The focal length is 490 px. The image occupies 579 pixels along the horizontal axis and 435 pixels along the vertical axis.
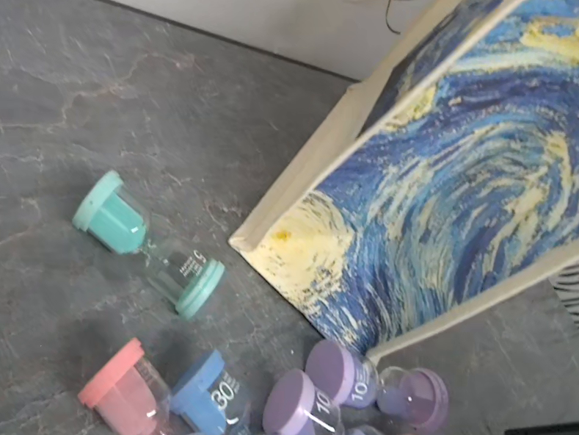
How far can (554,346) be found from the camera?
641 mm

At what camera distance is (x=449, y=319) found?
364mm

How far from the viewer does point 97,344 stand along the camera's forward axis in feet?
0.95

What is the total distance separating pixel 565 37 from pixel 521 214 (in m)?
0.10

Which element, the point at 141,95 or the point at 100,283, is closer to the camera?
the point at 100,283

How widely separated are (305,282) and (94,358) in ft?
0.58

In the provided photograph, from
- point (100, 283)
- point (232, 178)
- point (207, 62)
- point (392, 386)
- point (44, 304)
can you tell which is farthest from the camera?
point (207, 62)

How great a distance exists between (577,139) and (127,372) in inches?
10.77

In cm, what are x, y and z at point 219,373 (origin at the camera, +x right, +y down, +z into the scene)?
(-4.3, 8.6, 28.9)

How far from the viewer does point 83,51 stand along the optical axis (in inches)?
16.13

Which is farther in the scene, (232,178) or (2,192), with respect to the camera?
(232,178)

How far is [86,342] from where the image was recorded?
285 millimetres

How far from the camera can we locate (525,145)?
315 mm

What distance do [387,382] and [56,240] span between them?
0.897 feet

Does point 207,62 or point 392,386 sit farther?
point 207,62

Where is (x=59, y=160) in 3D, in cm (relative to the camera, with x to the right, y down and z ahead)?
(-17.0, -3.9, 33.8)

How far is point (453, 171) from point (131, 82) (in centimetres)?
27.5

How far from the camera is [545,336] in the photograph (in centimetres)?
64.1

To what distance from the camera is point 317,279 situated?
398 millimetres

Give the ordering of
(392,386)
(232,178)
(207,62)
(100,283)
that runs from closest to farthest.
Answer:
(100,283) → (392,386) → (232,178) → (207,62)

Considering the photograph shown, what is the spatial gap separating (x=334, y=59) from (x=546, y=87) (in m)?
0.44

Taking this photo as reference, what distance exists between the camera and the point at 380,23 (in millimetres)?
691

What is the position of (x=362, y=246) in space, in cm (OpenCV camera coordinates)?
(5.2, 2.1, 39.4)
